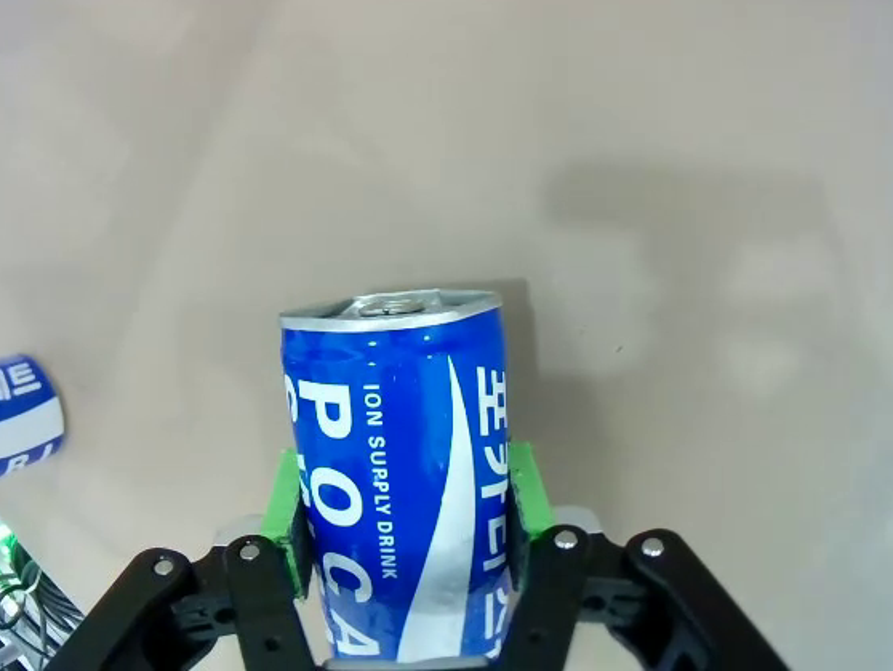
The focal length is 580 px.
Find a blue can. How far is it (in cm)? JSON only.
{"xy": [397, 373], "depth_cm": 10.6}
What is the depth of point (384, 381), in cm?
10.6
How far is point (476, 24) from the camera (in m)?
0.156
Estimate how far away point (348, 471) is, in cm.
11.0
